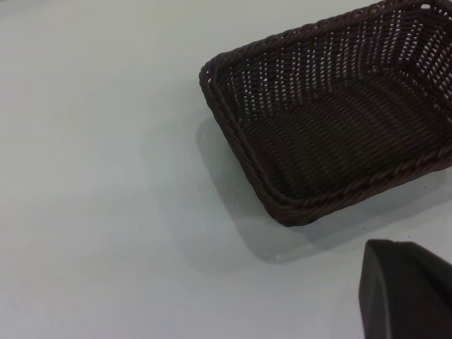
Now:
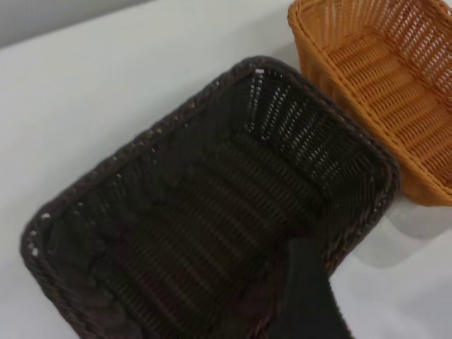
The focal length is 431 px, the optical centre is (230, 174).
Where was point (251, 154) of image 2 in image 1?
[397, 89]
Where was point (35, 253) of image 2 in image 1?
[210, 81]
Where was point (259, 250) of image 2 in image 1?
[384, 161]
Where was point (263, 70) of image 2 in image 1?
[429, 6]
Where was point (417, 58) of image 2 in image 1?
out of view
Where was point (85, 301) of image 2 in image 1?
[235, 120]
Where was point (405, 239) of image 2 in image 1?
out of view
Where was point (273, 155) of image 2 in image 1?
[419, 94]
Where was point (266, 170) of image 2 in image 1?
[408, 104]
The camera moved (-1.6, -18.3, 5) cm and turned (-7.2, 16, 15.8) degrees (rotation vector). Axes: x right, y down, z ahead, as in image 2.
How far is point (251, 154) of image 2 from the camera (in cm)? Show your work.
In image 1: (397, 89)
Lens distortion: small
With the camera's turn undone = (397, 89) rotated by (7.2, -16, -15.8) degrees = (238, 12)
Disparity in y = 12 - 154 = -142 px
Pixels from centre = 12 - 174 = -162 px
Depth = (focal length * move down - pixels from centre * move ahead) / disparity = (431 * (-18.3) - (-162) * 5) / (-142) = (-7887.3 - (-810)) / (-142) = -7077.3 / (-142) = 49.8 cm
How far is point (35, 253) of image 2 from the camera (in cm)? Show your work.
In image 1: (210, 81)
Lens distortion: small
With the camera's turn undone = (210, 81) rotated by (7.2, -16, -15.8) degrees = (47, 42)
Disparity in y = 42 - 253 = -211 px
Pixels from centre = 42 - 174 = -132 px
Depth = (focal length * move down - pixels from centre * move ahead) / disparity = (431 * (-18.3) - (-132) * 5) / (-211) = (-7887.3 - (-660)) / (-211) = -7227.3 / (-211) = 34.3 cm
